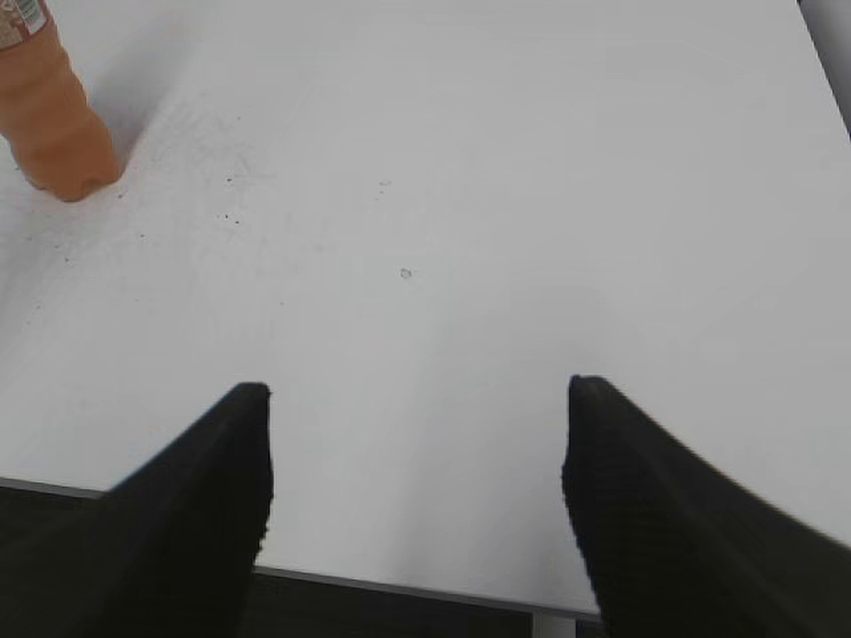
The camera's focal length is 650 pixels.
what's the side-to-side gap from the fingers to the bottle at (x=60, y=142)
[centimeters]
Something like 22.6 cm to the left.

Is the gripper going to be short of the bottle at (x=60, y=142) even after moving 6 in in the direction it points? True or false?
true

